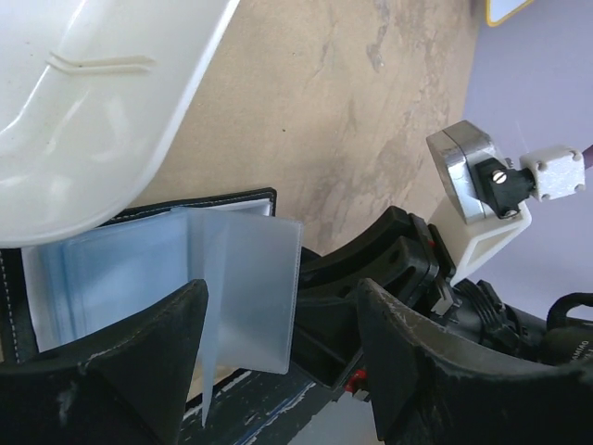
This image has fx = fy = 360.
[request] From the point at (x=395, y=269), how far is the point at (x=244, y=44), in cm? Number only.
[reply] 14.9
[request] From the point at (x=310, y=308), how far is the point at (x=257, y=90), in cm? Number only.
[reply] 13.4
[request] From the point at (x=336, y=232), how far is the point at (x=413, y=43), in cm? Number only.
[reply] 22.5
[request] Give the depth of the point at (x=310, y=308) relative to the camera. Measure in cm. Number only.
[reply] 20.2
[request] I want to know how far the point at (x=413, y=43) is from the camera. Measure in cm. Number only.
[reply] 38.5
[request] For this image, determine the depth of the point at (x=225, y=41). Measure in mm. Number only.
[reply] 192
